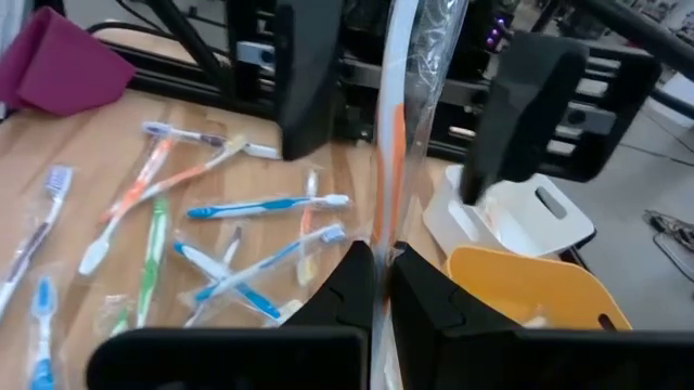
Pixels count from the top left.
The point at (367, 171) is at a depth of 0.518 m.
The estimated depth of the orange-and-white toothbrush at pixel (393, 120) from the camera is 0.093 m.
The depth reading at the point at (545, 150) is 0.149 m.
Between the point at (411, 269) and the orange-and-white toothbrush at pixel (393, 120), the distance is 0.038 m.
